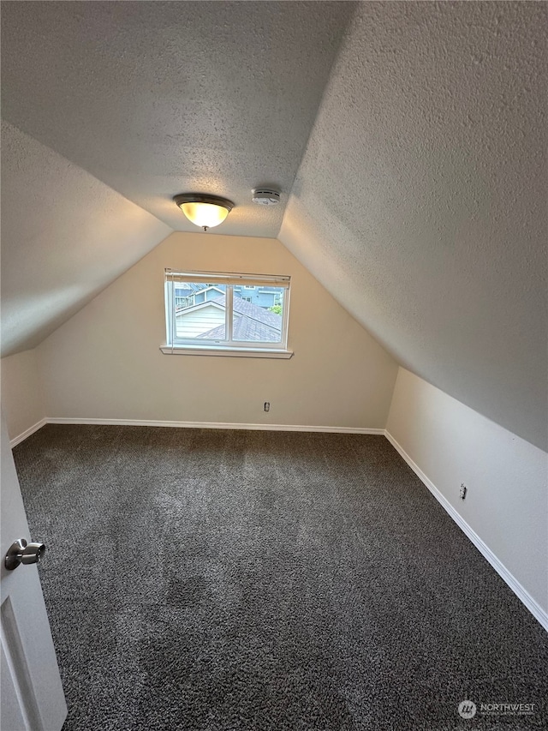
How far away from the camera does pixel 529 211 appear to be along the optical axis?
55cm

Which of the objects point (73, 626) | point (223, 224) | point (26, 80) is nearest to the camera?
point (26, 80)

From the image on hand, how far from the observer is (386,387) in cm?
327

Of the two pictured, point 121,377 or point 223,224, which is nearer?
point 223,224

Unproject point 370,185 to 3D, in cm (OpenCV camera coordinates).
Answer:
(25, -47, 84)

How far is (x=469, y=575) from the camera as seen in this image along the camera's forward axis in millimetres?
1813

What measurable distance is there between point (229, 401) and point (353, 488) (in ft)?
4.63

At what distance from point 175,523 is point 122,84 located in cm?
215

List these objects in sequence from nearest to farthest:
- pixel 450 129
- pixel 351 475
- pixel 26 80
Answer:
pixel 450 129 < pixel 26 80 < pixel 351 475

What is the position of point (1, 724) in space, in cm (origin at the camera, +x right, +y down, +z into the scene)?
(-62, 82, 73)

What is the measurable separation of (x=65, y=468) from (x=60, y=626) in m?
1.34

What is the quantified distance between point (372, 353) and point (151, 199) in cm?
233

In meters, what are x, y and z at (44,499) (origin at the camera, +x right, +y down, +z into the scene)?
(-1.57, 0.91, 2.20)

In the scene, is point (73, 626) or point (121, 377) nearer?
point (73, 626)

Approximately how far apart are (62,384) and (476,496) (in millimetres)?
3514

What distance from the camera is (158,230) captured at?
2389 millimetres

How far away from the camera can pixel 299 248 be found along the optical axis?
2318 millimetres

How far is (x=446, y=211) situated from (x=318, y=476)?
2299mm

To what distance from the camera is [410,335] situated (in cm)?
179

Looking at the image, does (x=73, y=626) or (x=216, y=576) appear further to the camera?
(x=216, y=576)

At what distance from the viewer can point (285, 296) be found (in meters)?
3.00

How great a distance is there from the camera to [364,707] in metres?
1.22

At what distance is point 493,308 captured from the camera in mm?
884
